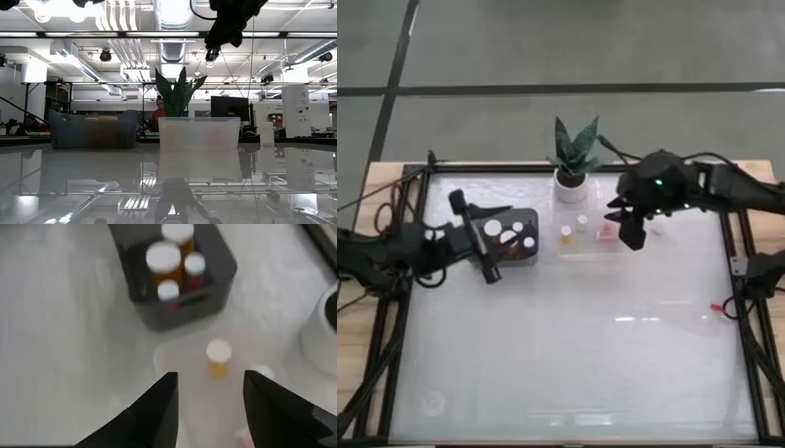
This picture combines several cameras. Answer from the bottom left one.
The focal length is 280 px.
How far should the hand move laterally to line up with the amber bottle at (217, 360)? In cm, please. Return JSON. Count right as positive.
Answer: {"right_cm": 2}
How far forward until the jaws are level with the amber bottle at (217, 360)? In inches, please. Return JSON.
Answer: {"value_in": 7}
